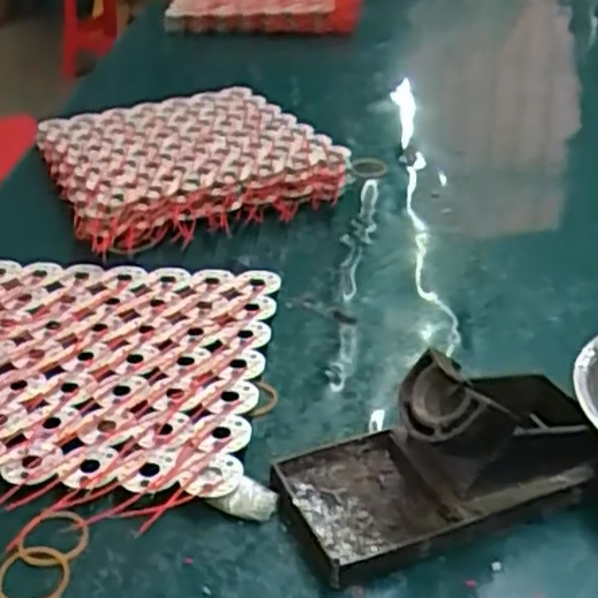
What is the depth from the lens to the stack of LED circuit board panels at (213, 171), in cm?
71.1
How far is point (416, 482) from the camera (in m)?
0.35
